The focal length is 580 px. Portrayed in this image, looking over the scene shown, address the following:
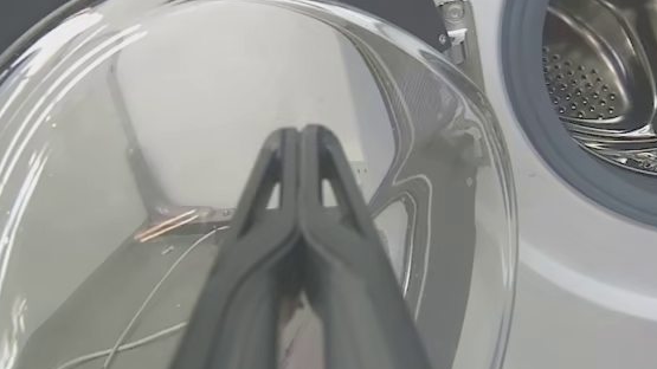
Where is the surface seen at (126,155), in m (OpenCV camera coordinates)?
(-0.081, -0.012, 0.234)

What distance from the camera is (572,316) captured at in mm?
537

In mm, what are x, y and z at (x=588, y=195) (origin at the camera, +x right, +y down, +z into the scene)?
(221, 9, 498)

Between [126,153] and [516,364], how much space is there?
0.468m

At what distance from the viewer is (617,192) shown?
49.3cm

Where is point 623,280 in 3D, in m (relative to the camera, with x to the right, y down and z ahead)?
(0.259, 0.084, 0.525)

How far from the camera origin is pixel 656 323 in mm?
518

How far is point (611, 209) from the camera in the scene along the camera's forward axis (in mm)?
500

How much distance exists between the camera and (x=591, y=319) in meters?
0.534

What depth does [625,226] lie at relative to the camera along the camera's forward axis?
501 millimetres

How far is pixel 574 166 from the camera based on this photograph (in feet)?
1.610

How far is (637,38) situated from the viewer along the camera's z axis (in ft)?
2.483

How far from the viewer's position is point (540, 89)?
464mm
